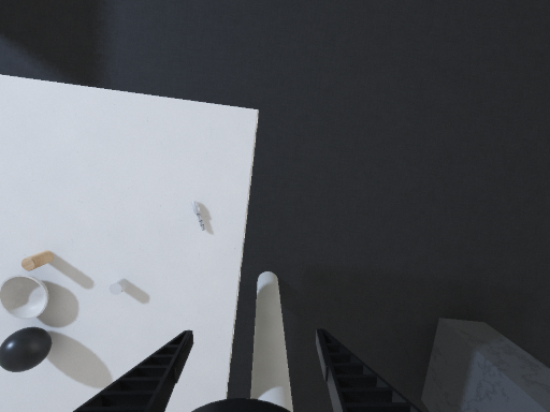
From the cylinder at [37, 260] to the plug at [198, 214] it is 25.9 centimeters.
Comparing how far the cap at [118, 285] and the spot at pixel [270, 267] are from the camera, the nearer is the cap at [118, 285].
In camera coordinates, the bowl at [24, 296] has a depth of 47.4 centimeters.
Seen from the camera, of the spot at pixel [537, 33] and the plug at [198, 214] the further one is the spot at pixel [537, 33].
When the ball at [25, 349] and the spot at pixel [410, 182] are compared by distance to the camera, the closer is the ball at [25, 349].
